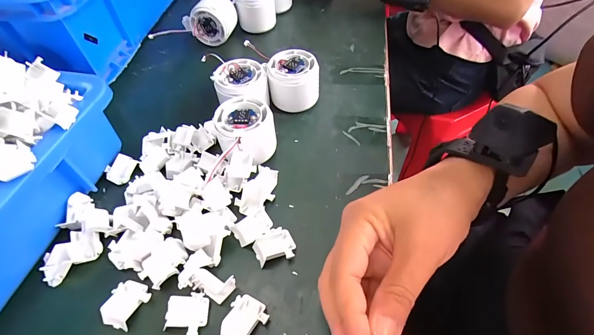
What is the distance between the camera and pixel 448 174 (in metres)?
0.21

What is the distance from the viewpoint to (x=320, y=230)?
27.8 centimetres

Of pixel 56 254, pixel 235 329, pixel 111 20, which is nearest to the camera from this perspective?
pixel 235 329

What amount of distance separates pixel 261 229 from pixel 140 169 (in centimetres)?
15.0

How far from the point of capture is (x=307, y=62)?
13.80 inches

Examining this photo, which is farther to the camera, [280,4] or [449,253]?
[280,4]

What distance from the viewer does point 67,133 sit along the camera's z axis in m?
0.25

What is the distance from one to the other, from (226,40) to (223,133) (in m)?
0.24

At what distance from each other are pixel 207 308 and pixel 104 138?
203mm

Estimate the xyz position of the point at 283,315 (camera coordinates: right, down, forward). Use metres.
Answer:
(-0.010, 0.113, 0.236)

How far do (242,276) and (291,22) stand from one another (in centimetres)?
41.7

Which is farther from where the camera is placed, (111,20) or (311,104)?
(111,20)

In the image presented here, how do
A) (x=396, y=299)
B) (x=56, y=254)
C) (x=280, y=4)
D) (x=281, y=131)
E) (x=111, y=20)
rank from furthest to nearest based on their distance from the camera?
(x=280, y=4) → (x=111, y=20) → (x=281, y=131) → (x=56, y=254) → (x=396, y=299)

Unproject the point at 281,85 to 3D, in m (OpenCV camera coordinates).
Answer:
(-0.017, -0.090, 0.340)

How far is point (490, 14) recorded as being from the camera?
18.83 inches

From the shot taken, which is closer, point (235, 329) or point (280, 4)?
point (235, 329)

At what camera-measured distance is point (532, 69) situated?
674 mm

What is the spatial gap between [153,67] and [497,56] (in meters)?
0.68

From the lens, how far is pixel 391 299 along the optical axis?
175 millimetres

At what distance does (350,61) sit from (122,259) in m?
0.36

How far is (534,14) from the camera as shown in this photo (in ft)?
1.97

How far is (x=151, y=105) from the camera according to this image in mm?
428

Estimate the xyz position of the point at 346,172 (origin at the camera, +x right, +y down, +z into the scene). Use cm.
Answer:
(5.0, 0.5, 31.3)
